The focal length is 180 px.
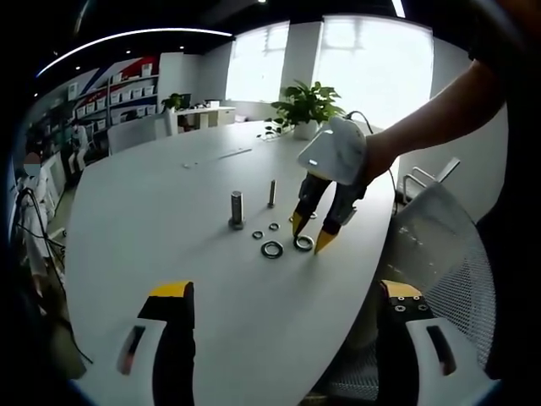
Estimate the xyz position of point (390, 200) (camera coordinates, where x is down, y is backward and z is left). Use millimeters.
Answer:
(-20, -495, -350)

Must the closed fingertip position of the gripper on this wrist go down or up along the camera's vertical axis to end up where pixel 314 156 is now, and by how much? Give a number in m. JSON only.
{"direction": "up", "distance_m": 0.115}

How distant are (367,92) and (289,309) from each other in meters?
2.930

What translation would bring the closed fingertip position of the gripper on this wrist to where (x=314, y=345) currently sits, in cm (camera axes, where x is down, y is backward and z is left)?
(10.4, -4.6, -3.6)

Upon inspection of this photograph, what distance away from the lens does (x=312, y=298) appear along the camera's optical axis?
21.9 cm

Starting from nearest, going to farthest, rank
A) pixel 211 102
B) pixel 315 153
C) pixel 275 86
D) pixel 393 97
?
pixel 315 153, pixel 393 97, pixel 275 86, pixel 211 102

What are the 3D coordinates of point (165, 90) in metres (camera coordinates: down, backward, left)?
(-3.324, -3.522, 3.294)

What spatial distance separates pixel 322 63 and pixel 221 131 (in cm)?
250.6

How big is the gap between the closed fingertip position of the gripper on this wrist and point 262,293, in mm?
119

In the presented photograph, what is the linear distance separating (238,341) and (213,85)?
5328 millimetres

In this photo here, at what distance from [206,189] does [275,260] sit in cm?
26.3

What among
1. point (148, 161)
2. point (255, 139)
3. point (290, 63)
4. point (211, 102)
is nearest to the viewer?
point (148, 161)

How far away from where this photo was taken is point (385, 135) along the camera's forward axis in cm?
21.9

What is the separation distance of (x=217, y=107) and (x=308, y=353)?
383.7 centimetres

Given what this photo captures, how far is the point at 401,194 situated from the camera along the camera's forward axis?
1.382 metres

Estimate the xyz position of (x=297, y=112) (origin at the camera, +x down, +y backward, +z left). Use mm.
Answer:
(-513, -880, -92)

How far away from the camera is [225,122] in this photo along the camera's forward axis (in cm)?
319.3

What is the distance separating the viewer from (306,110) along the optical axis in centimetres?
87.0

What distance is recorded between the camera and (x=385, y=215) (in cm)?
41.6

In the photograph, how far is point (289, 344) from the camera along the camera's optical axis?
162 millimetres

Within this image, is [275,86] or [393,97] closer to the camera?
[393,97]

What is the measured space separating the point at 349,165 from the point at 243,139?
772 millimetres

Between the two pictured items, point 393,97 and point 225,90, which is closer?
point 393,97

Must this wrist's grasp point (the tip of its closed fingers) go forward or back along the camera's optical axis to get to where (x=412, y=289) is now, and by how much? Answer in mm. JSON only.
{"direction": "back", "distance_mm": 38}

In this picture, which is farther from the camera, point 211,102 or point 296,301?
point 211,102

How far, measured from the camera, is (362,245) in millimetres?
314

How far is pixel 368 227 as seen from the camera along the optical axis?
0.366m
